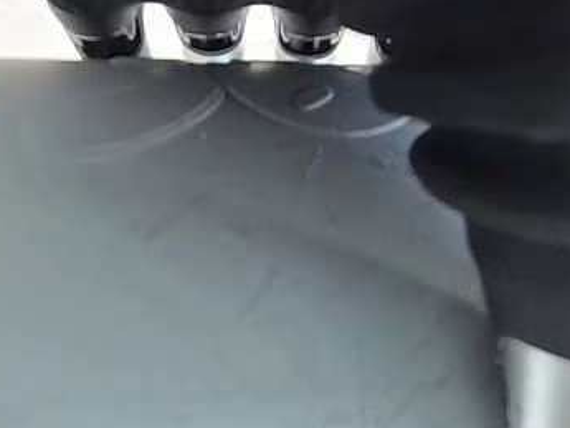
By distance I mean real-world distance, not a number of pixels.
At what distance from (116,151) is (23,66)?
0.027 m

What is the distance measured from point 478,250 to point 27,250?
66mm

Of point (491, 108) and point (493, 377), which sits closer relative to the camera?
point (491, 108)

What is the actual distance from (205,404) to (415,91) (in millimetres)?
55

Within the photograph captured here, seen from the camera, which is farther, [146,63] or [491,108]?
[146,63]

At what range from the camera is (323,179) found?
0.082 meters

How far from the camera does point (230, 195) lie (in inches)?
3.11

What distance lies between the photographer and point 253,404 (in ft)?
0.252

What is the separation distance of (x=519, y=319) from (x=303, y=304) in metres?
0.030

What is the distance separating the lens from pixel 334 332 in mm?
75

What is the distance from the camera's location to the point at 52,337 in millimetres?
75

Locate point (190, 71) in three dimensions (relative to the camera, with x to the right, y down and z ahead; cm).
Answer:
(-1.8, -2.7, 9.3)

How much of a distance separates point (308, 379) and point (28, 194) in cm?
5.2

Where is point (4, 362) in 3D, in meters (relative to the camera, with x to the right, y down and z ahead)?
(-0.042, 0.022, 0.075)

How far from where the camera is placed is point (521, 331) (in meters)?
0.067

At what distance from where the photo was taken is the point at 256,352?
75mm

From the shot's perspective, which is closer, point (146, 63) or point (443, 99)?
point (443, 99)

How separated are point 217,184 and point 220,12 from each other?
0.034 m

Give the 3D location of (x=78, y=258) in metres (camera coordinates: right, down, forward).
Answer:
(-0.031, 0.007, 0.076)

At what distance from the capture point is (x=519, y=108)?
54mm

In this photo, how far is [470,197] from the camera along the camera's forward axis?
63mm
